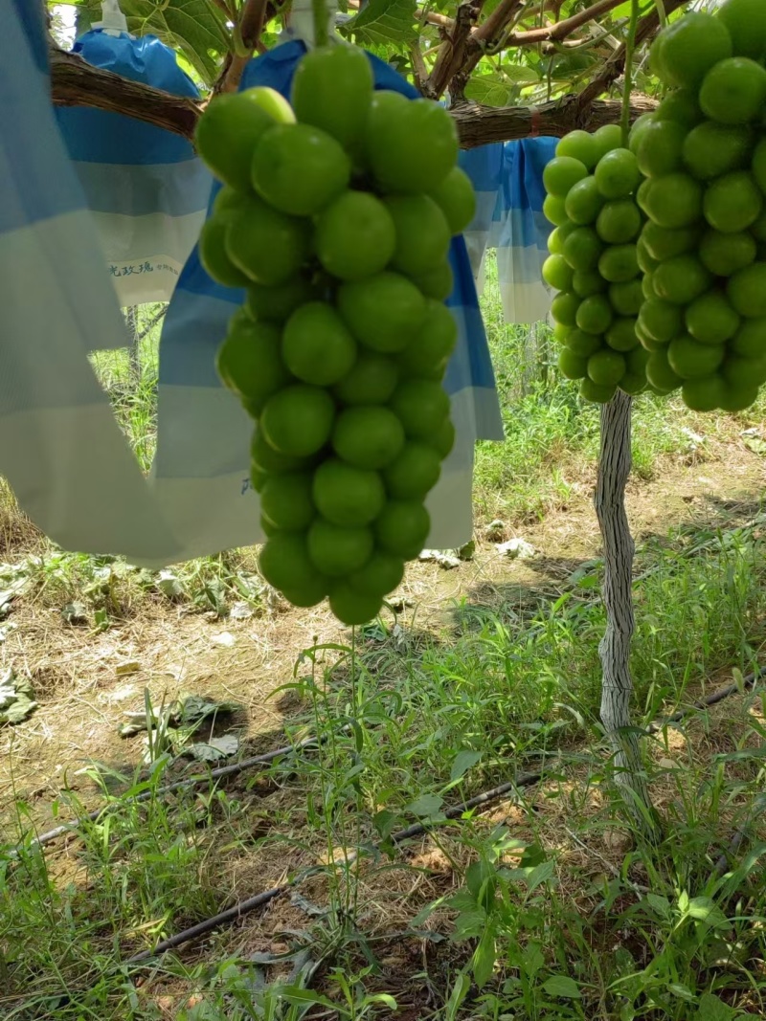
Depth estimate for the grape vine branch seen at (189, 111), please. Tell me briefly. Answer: Looks like 65.9 centimetres.
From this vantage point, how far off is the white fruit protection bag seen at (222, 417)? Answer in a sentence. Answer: The depth is 66.3 centimetres.
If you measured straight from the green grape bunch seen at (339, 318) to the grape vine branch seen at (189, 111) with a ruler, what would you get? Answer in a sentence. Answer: The distance is about 32.4 centimetres.
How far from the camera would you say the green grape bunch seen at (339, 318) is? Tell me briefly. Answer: Looks like 40.4 centimetres.
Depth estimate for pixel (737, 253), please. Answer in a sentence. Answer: The camera is 46.7 centimetres from pixel (737, 253).
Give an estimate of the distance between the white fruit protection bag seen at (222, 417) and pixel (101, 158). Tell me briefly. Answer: Around 26.3 centimetres, point to point.
